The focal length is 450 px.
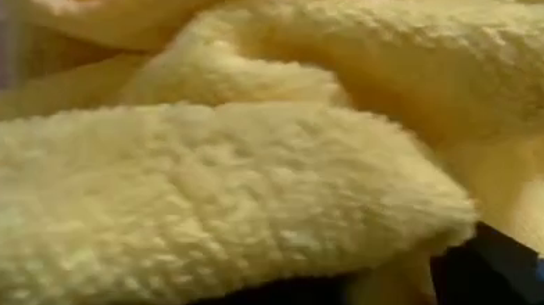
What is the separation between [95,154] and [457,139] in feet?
0.193

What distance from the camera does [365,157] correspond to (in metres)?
0.063

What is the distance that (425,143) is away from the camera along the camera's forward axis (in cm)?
7.6

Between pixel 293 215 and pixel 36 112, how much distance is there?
0.175 ft

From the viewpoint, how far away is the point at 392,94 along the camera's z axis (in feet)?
0.242

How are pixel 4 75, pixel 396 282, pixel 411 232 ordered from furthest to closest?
pixel 4 75
pixel 396 282
pixel 411 232

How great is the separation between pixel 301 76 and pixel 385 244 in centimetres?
2.9

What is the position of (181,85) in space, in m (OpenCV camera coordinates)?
(-0.014, -0.011, 0.074)

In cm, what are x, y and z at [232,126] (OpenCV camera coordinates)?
(-0.5, -0.4, 6.5)

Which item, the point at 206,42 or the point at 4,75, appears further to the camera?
the point at 4,75

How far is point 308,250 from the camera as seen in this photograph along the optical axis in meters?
0.061

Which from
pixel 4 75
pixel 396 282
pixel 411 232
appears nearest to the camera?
pixel 411 232

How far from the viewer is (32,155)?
6.9 centimetres

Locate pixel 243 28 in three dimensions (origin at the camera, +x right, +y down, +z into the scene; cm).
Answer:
(-0.4, -2.0, 7.5)

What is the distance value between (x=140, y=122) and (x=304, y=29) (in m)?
0.029

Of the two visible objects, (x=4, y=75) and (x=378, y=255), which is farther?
(x=4, y=75)

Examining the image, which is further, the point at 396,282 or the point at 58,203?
the point at 396,282

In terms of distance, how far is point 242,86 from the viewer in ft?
0.234

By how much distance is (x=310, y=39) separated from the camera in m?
0.073

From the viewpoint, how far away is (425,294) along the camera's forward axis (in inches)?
3.39

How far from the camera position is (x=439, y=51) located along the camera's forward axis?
0.226 ft

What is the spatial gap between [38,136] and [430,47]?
61 millimetres

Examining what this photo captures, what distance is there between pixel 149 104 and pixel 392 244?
45 millimetres
